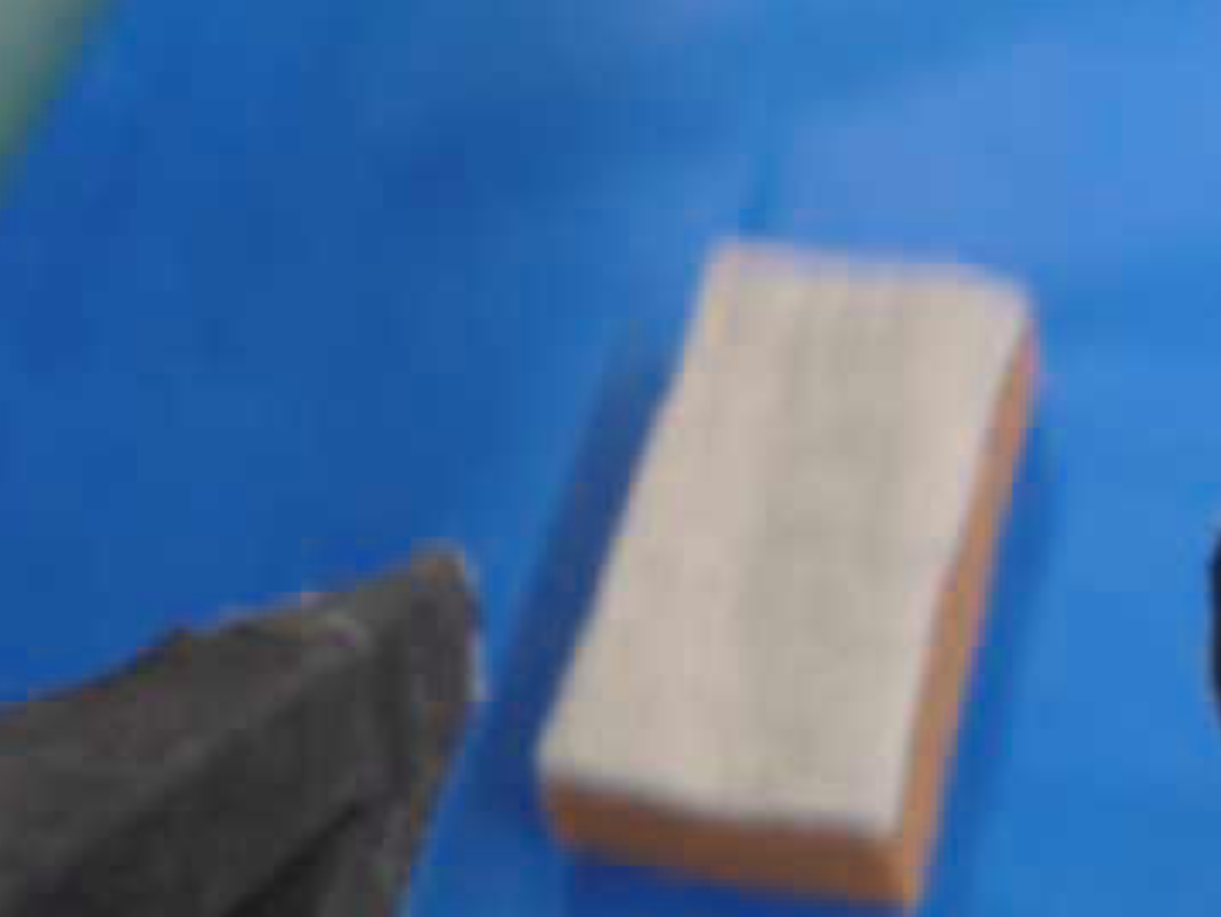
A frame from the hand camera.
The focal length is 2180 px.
Operator: Find the true width of the sponge at pixel (798,573). Give it in cm.
Robot: 6.0 centimeters
Operator: depth from camera for the sponge at pixel (798,573)
Give it in cm.
Robot: 33.4 centimeters
